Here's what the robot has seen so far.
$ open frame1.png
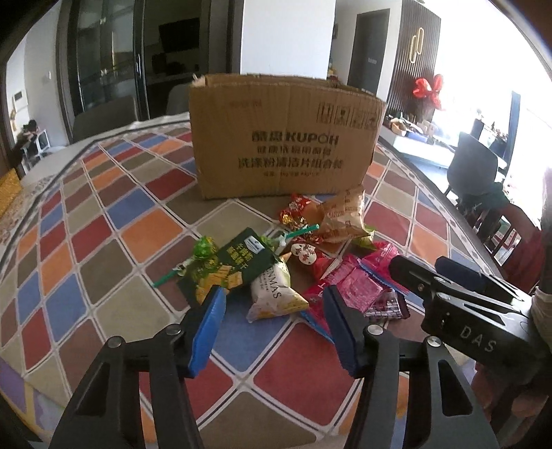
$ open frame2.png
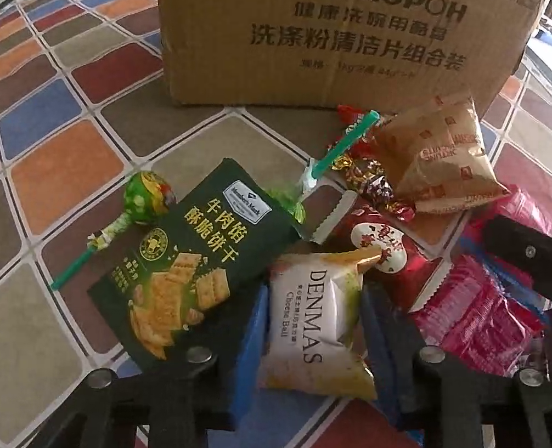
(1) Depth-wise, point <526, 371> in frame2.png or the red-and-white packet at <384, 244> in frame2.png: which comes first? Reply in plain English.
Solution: In the comparison between point <526, 371> in frame2.png and the red-and-white packet at <384, 244> in frame2.png, the closer to the camera is point <526, 371> in frame2.png.
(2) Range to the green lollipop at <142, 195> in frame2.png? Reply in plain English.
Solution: From where the picture was taken, the green lollipop at <142, 195> in frame2.png is about 0.138 m away.
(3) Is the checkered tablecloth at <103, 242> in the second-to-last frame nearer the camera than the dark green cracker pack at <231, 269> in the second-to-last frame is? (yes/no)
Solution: no
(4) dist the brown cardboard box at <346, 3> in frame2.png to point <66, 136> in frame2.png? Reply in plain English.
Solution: The distance from the brown cardboard box at <346, 3> in frame2.png to point <66, 136> in frame2.png is 0.188 m.
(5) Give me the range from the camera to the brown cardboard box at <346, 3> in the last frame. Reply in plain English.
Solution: Relative to the camera, the brown cardboard box at <346, 3> in the last frame sits at a depth of 0.143 m.
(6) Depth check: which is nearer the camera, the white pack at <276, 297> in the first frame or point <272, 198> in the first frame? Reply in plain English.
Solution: Depth-wise, of the white pack at <276, 297> in the first frame and point <272, 198> in the first frame, the nearer is the white pack at <276, 297> in the first frame.
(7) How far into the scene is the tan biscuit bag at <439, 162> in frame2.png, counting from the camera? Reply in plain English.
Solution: By my estimate, the tan biscuit bag at <439, 162> in frame2.png is 0.144 m from the camera.
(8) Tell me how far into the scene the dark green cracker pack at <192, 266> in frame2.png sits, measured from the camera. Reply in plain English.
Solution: Looking through the camera, the dark green cracker pack at <192, 266> in frame2.png is about 0.121 m away.
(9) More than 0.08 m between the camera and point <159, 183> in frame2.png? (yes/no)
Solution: yes
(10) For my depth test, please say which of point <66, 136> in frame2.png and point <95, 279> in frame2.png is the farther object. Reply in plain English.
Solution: Between point <66, 136> in frame2.png and point <95, 279> in frame2.png, the more distant from the lens is point <66, 136> in frame2.png.
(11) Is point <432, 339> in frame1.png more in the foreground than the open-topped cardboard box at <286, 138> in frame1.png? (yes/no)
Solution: yes
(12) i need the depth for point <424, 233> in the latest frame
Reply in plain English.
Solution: Relative to the camera, point <424, 233> in the latest frame sits at a depth of 0.163 m.
